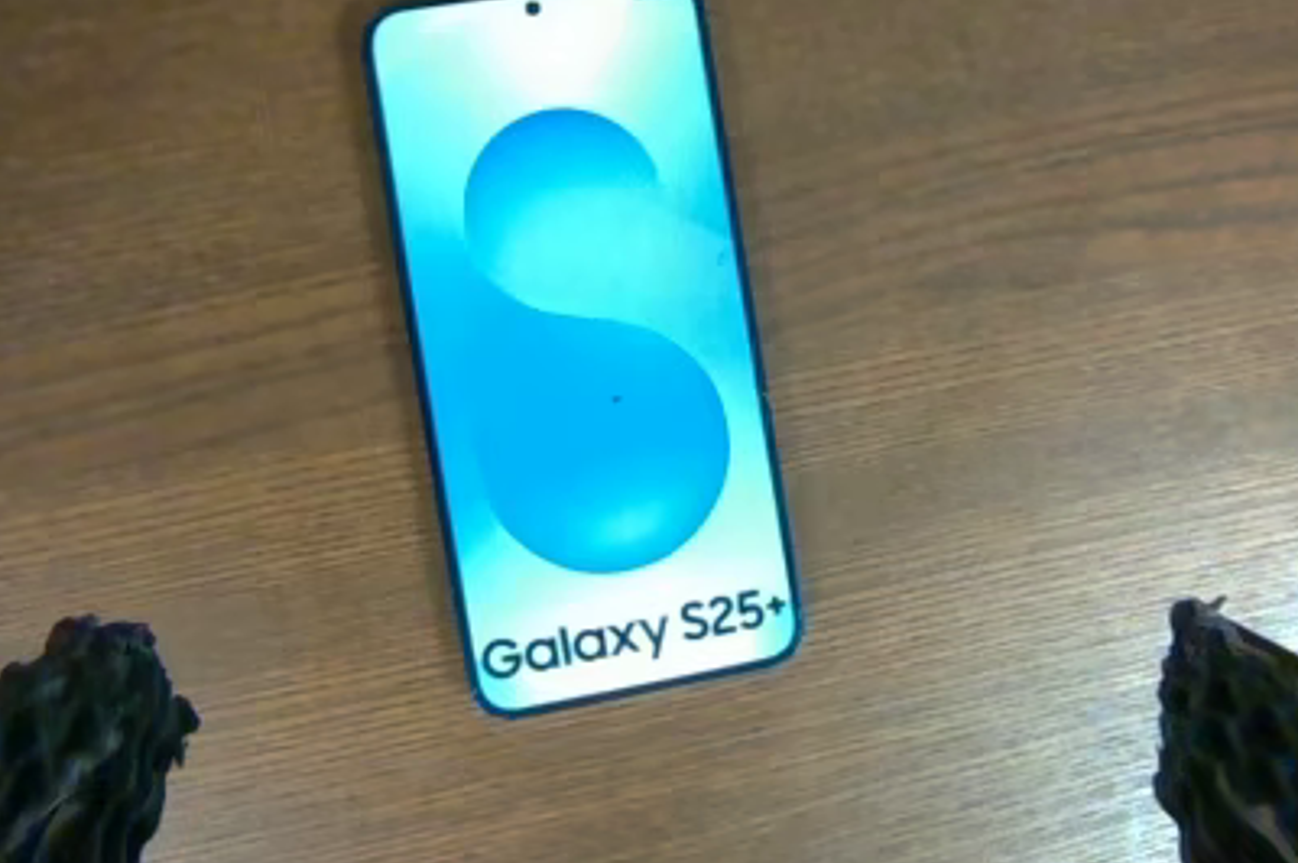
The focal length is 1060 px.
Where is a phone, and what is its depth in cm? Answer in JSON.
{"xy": [582, 326], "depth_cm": 23.3}
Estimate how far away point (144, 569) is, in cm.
23.0
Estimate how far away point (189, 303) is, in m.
0.232
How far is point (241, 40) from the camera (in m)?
0.234
